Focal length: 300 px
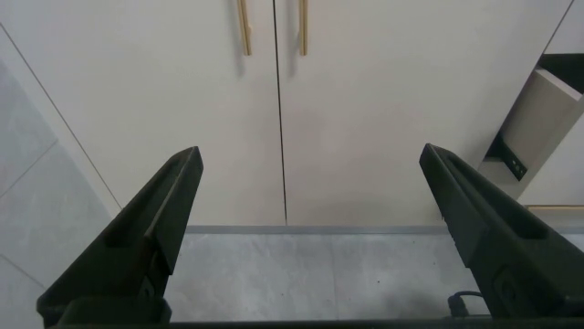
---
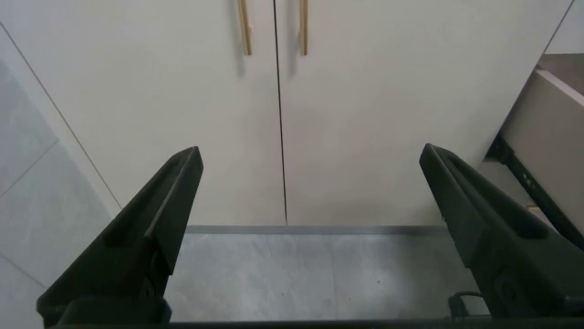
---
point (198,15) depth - 389 millimetres
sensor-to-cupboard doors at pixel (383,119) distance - 493 millimetres
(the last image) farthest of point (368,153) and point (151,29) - Point (368,153)
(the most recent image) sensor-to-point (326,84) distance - 452 millimetres
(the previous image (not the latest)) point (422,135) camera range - 516 millimetres
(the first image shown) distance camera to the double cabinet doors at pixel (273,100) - 470 millimetres
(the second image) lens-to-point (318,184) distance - 591 millimetres
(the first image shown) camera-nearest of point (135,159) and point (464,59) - Point (464,59)
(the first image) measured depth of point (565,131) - 440 millimetres
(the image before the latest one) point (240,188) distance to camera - 607 millimetres
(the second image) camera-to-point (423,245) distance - 802 millimetres
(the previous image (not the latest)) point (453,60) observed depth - 427 millimetres
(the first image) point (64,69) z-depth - 443 millimetres
